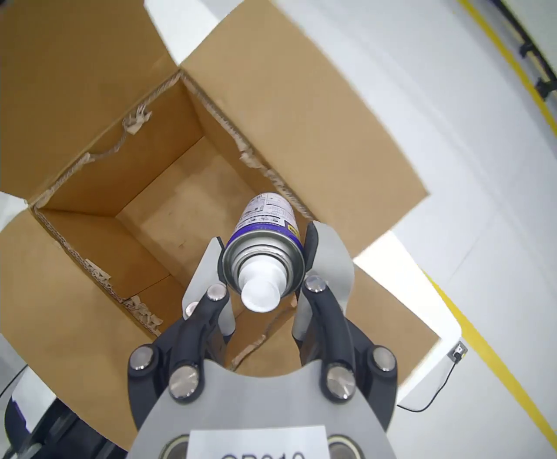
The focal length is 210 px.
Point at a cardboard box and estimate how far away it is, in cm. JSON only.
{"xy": [256, 114], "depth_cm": 23.5}
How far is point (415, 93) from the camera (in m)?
1.114
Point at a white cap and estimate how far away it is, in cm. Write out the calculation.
Position in the image: (262, 279)
Opposite edges: (262, 254), (262, 312)
Size in pixels = 312 − 254 = 58 px
Actual size ≈ 2.4 cm
Distance from the camera = focal length × actual size / size in pixels = 210 × 2.4 / 58 = 8.7 cm
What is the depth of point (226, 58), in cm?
22.6
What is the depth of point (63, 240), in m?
0.219
